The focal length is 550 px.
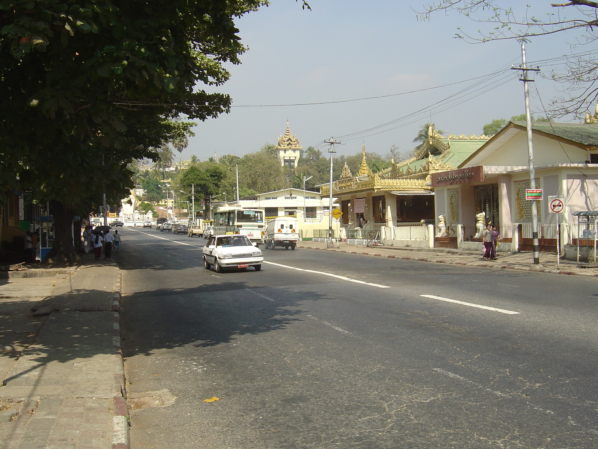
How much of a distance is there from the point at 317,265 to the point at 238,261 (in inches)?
166

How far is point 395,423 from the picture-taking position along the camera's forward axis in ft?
16.2

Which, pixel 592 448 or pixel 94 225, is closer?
pixel 592 448

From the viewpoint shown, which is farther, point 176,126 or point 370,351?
point 176,126

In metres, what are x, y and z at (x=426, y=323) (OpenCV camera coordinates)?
(2.18, 1.69, 9.40)

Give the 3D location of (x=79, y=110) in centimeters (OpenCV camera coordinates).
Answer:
(-268, -140, 675)

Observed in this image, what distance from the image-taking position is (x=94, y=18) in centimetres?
627

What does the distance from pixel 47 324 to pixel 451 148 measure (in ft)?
121

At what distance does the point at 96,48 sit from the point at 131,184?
1850 mm

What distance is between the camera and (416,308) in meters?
11.1

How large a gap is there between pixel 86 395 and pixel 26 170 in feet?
10.5

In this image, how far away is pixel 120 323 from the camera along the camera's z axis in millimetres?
10943

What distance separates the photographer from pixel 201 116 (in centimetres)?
2157

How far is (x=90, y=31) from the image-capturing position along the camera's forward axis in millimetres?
5711

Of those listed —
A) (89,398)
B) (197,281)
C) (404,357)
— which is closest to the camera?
(89,398)

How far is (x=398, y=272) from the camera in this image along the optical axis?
19467mm

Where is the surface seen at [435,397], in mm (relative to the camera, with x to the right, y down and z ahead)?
(1383, 1750, 5595)

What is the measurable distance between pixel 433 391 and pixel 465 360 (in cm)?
136

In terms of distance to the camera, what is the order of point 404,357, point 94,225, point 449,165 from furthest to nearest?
point 94,225 > point 449,165 > point 404,357

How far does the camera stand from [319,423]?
199 inches

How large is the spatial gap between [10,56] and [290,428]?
6.25 metres

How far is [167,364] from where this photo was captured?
763cm

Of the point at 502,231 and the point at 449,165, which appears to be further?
the point at 449,165
